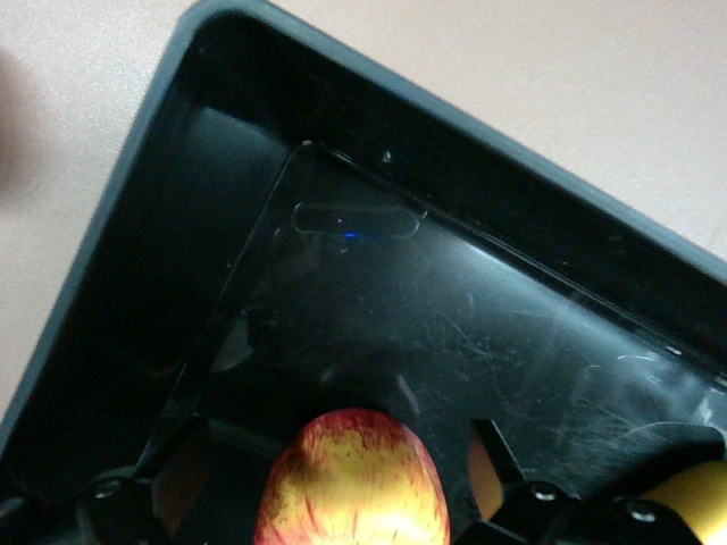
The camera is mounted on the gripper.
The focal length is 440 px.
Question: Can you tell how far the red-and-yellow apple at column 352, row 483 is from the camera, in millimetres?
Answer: Approximately 131 millimetres.

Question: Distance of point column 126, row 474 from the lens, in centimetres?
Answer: I'd say 17.8 centimetres.

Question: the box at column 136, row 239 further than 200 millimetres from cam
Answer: nope

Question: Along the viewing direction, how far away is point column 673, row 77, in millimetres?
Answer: Estimated at 176 millimetres.

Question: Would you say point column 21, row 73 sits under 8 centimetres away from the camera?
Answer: nope

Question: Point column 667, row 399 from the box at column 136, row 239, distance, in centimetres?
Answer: Just about 21.5 centimetres.

